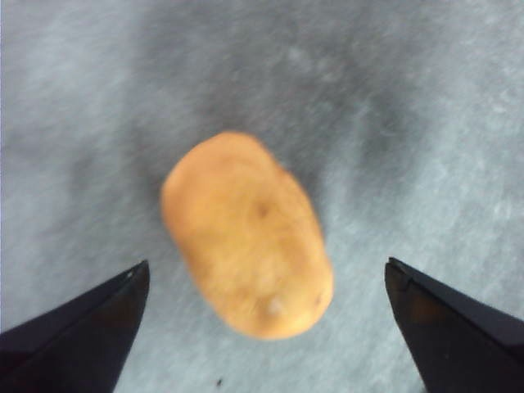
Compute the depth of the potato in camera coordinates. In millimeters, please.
Looks like 136 mm.

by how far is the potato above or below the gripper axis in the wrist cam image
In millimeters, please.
That's 17 mm up, gripper frame.

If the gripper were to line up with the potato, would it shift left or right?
Should be left.

